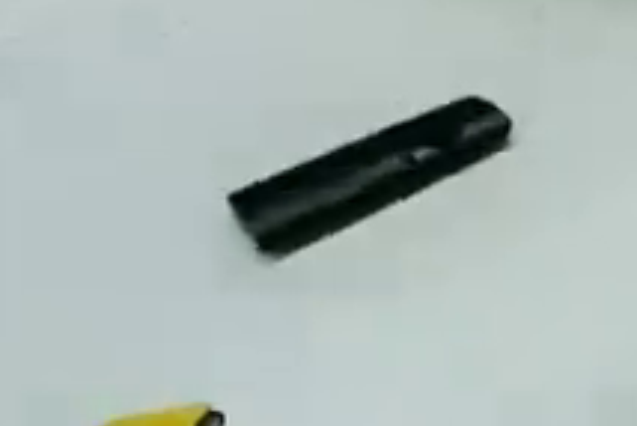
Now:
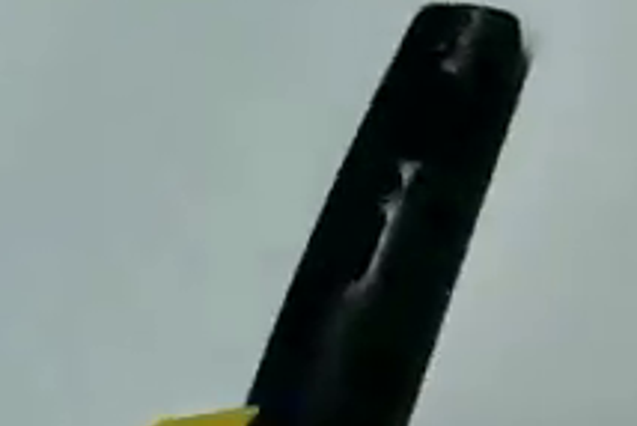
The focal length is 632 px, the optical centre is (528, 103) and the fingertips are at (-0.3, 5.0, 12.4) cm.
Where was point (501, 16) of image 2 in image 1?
[507, 122]
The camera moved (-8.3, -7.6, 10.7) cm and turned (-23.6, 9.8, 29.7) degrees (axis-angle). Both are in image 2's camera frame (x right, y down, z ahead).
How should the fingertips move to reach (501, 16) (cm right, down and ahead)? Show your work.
In image 1: (507, 122)
Lens distortion: small
With the camera's turn undone = (507, 122) rotated by (23.6, -9.8, -29.7) degrees = (338, -102)
Shift in x = 338 − 501 = -163 px
Pixels from centre = 338 − 528 = -190 px
Depth = (focal length × move right − pixels from centre × move ahead) ÷ shift = (632 × (-8.3) − (-190) × 10.7) ÷ (-163) = (-5245.6 − (-2033)) ÷ (-163) = -3212.6 ÷ (-163) = 19.7 cm
Right of the camera = (x − centre x) × depth ÷ focal length = (501 − 528) × 19.7 ÷ 632 = -0.8 cm
Down from the camera = (y − centre y) × depth ÷ focal length = (16 − 103) × 19.7 ÷ 632 = -2.7 cm
Offset = (right, down, depth) − fingertips = (-0.8, -2.7, 19.7) − (-0.3, 5.0, 12.4) = (-0.5, -7.7, 7.3) cm
Would the fingertips close on that exact spot? no
